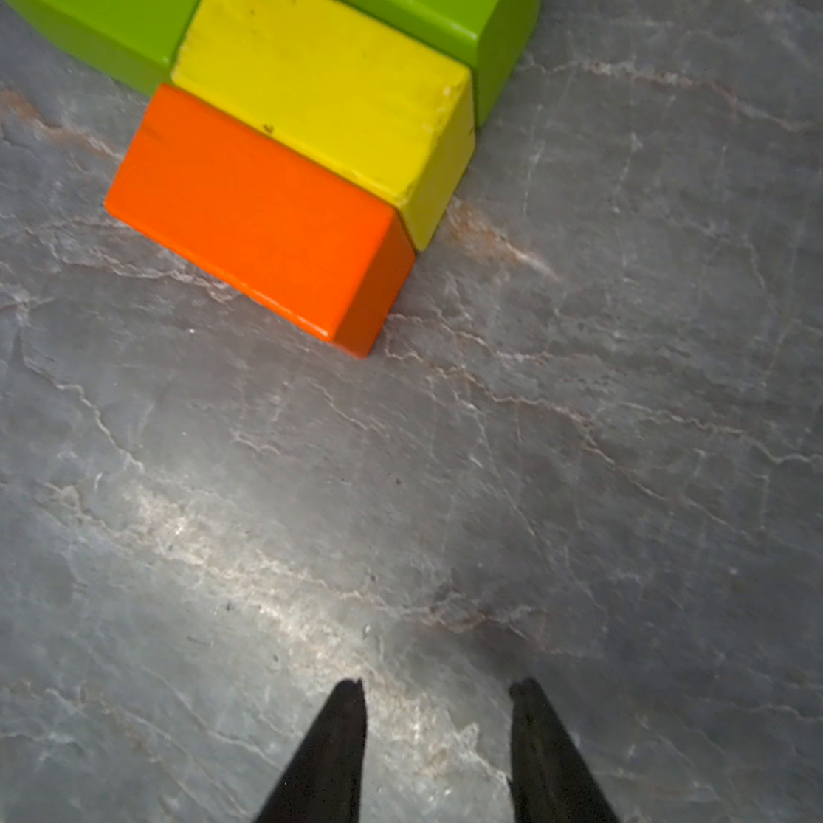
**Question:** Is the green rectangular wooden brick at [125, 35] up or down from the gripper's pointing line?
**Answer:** up

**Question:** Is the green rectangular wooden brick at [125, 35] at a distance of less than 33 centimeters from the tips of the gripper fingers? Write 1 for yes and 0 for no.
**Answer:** 1

